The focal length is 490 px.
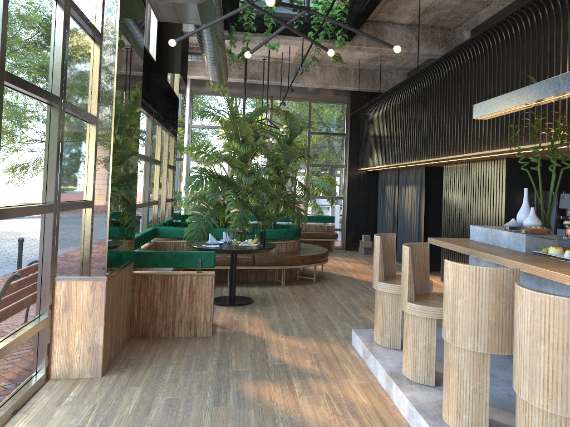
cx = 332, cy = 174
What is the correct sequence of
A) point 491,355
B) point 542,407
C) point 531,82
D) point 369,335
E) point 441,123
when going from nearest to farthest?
point 542,407
point 491,355
point 369,335
point 531,82
point 441,123

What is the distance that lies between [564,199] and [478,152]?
138 centimetres

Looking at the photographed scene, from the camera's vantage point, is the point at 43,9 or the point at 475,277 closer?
the point at 475,277

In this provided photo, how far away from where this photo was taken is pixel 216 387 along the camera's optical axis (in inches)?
147

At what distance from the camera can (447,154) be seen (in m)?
7.25

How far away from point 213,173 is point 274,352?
447 centimetres

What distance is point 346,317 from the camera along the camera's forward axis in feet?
19.4

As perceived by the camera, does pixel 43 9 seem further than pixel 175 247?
No

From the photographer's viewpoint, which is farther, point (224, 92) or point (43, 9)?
point (224, 92)

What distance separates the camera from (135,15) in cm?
450

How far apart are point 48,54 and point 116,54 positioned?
0.47 metres

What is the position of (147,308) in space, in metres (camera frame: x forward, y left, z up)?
(4.86, 1.82, -1.32)

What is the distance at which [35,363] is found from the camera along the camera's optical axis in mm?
3673

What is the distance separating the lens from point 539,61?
5.10 metres

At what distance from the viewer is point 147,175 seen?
7.67m

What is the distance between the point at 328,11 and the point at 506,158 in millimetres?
3223

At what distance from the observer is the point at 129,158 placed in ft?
14.8

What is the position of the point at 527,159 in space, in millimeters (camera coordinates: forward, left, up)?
(6646, -2626, 191)

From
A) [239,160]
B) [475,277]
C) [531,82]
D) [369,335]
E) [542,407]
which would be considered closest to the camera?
[542,407]

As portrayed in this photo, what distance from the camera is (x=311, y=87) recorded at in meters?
11.9

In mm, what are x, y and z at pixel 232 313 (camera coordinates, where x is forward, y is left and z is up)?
(5878, 1184, -1665)

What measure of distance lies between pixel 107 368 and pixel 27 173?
1.72m

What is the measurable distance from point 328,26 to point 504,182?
3703 millimetres
